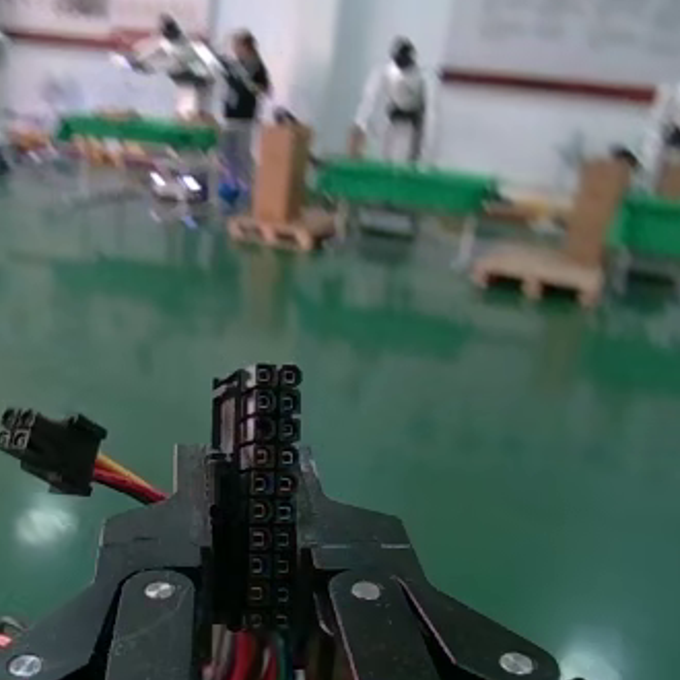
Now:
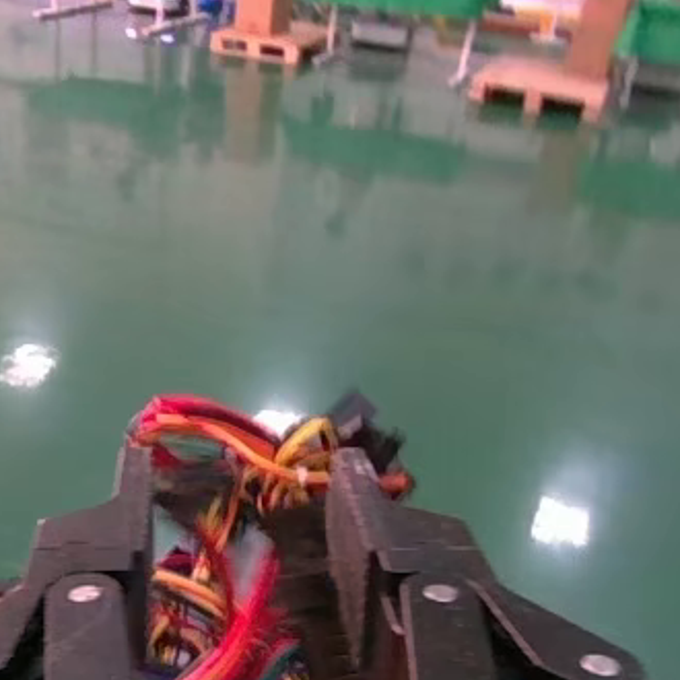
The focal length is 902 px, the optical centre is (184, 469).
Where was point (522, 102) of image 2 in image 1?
[521, 286]
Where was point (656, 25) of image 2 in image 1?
[644, 219]
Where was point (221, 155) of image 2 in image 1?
[237, 330]
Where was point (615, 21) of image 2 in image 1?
[605, 215]
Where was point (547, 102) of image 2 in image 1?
[545, 286]
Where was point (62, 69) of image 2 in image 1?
[90, 248]
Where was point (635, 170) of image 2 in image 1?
[634, 348]
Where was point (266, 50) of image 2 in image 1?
[280, 236]
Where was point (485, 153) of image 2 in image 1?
[489, 332]
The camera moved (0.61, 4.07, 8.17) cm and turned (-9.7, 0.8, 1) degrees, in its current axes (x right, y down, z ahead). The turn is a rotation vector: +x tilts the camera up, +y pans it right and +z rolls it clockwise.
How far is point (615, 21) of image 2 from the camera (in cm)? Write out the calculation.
Match in image 1: (605, 215)
Lens distortion: small
Corrected for the turn = (605, 215) rotated by (9.7, -0.8, -1) degrees = (611, 35)
Disparity in y = 35 - 21 = 14 px
Pixels from centre = 35 - 469 = -434 px
Depth = (focal length * move down - pixels from centre * move ahead) / disparity = (902 * 4.07 - (-434) * 8.17) / 14 = (3671.14 - (-3545.78)) / 14 = 7216.92 / 14 = 515.5 cm
